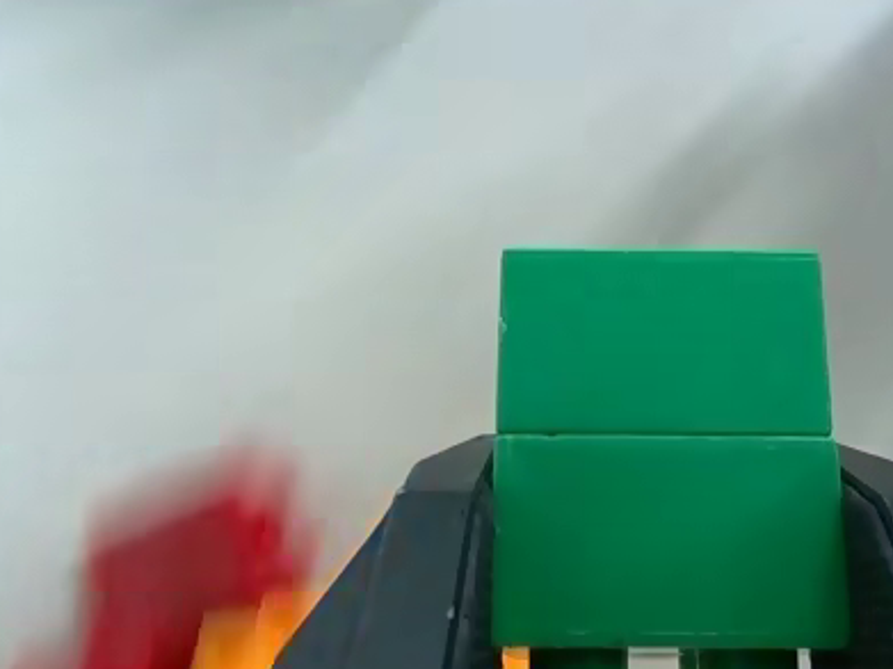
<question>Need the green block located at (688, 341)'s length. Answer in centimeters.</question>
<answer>My estimate is 3.1 cm.</answer>
